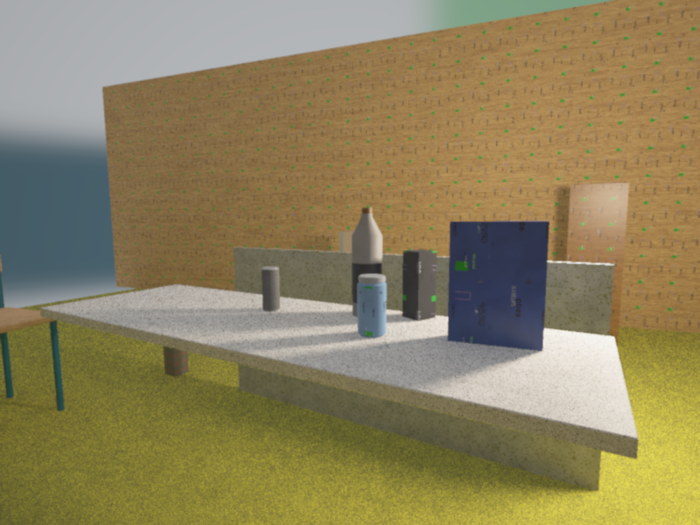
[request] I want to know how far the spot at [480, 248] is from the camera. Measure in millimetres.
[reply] 890 mm
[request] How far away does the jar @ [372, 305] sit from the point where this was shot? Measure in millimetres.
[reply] 951 mm
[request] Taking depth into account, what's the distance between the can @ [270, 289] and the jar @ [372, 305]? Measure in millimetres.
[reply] 401 mm
